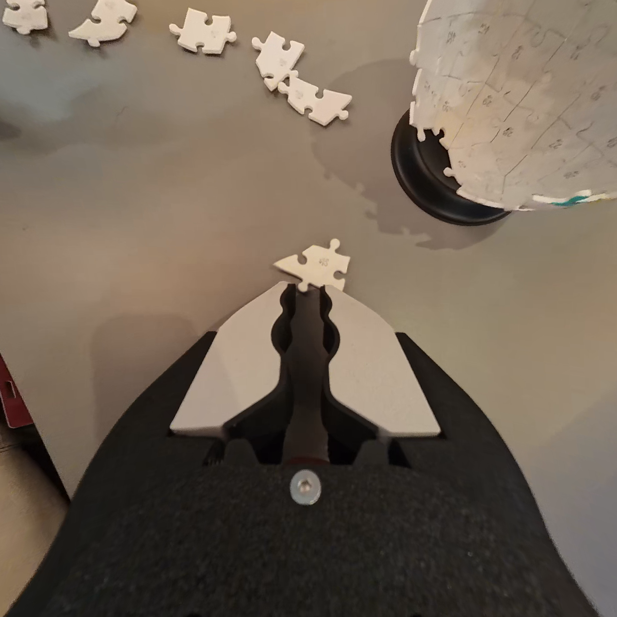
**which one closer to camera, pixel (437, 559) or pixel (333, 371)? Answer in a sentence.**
It's pixel (437, 559).

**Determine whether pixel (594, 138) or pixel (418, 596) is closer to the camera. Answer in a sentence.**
Pixel (418, 596) is closest.

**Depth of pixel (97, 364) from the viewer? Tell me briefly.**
Estimated at 13.4 cm.

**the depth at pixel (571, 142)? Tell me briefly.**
Approximately 14.1 cm.

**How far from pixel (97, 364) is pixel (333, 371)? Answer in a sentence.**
I'd say 13.0 cm.

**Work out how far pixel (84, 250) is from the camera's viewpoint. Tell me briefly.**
Maybe 14.2 cm.

